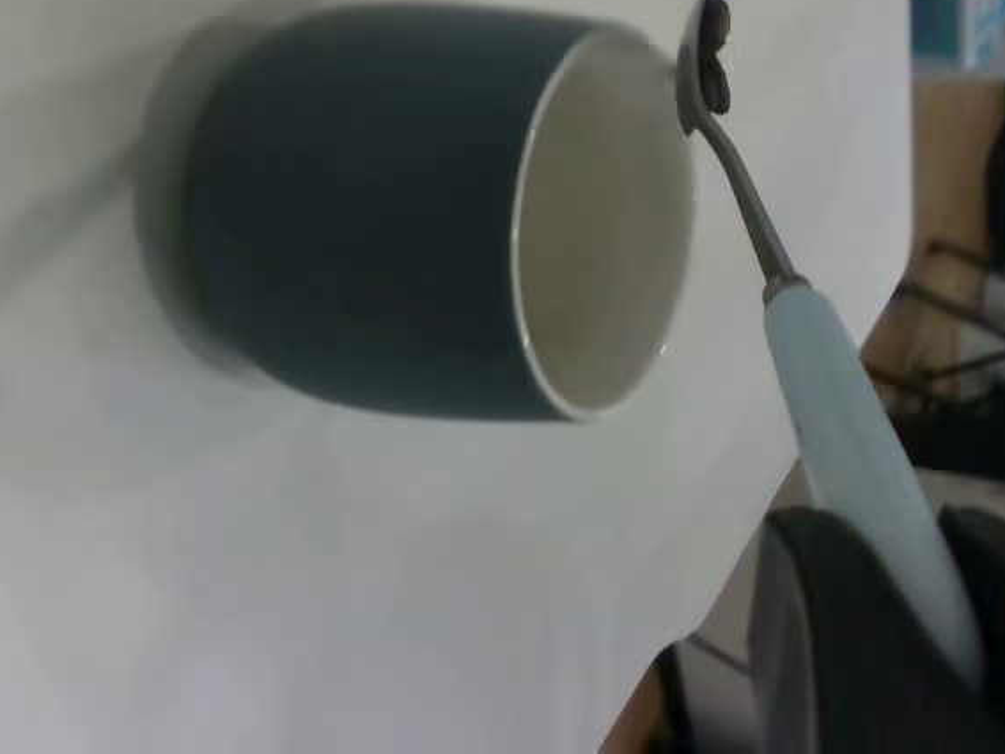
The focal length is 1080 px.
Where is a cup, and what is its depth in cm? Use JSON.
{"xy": [440, 196], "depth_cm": 20.0}
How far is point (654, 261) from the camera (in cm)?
25.7
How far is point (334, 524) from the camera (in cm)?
30.9
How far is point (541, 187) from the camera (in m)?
0.27
